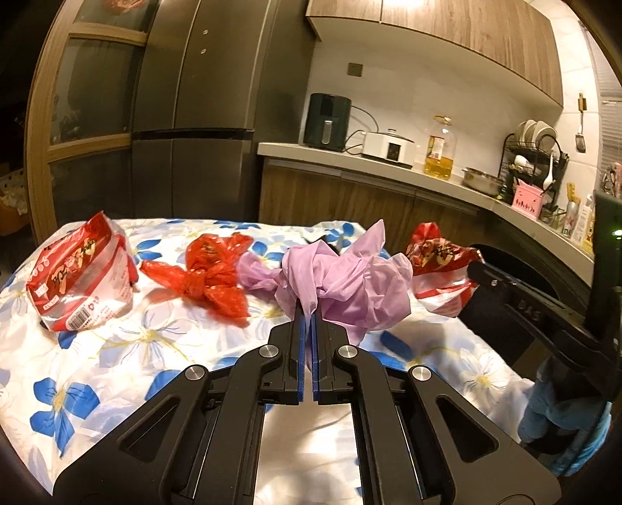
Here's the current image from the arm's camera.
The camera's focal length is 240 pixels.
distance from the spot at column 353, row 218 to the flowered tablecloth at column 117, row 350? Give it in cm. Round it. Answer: approximately 87 centimeters
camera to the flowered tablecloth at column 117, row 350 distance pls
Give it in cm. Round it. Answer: approximately 15 centimeters
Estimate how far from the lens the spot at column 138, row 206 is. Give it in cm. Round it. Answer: approximately 100 centimeters
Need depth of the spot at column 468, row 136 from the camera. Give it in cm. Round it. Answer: approximately 109 centimeters
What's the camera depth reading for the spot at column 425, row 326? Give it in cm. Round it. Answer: approximately 26 centimeters
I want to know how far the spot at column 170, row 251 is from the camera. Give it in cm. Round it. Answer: approximately 32 centimeters
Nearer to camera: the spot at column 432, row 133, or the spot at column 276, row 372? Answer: the spot at column 276, row 372
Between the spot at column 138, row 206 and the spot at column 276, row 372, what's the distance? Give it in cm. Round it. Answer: approximately 130 centimeters
